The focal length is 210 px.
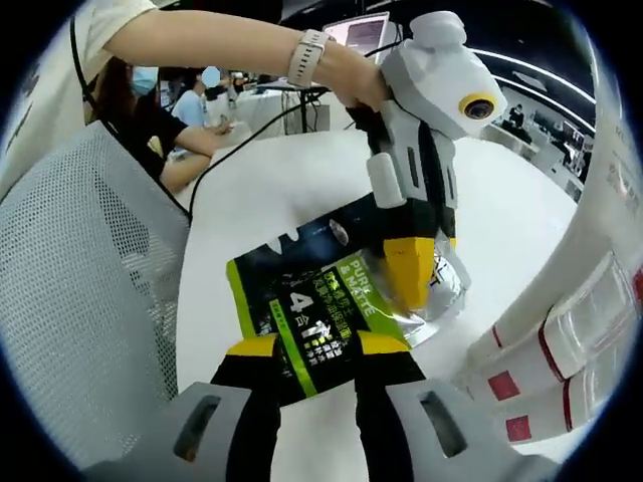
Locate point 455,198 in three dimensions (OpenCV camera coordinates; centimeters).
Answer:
(10.7, -3.4, 13.9)

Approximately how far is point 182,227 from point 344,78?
22.5cm

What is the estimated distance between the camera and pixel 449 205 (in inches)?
5.27

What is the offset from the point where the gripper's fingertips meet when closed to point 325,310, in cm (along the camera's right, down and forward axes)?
(-0.7, -1.0, 0.6)

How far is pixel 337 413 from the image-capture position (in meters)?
0.090

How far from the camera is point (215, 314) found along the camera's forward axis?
137mm

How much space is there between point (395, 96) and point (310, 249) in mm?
126

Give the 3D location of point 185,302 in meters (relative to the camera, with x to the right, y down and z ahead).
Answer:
(-0.106, 0.049, 0.142)

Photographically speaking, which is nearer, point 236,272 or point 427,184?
point 427,184

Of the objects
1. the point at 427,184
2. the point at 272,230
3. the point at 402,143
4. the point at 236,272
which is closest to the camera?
the point at 402,143

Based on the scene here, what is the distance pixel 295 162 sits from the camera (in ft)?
1.068

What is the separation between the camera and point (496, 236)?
0.192 meters

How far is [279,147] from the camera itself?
0.388 metres

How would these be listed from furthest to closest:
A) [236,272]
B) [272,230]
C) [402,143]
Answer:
1. [272,230]
2. [236,272]
3. [402,143]

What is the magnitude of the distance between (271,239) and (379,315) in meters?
0.116

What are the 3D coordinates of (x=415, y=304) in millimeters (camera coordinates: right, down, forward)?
(61, 39, 119)

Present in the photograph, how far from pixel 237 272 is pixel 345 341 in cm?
9.8

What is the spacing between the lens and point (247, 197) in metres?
0.251

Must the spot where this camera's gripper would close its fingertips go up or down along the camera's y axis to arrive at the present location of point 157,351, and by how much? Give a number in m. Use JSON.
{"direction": "down", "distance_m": 0.031}

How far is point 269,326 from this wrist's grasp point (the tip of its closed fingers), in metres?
0.043

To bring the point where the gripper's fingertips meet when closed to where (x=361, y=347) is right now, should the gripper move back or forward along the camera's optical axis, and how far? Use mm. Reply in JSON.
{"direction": "back", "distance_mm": 36}

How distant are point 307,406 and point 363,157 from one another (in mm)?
351

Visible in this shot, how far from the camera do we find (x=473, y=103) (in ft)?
0.268

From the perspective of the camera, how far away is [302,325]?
0.128m

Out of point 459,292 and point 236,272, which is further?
point 236,272

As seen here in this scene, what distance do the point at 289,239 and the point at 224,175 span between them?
0.688 feet
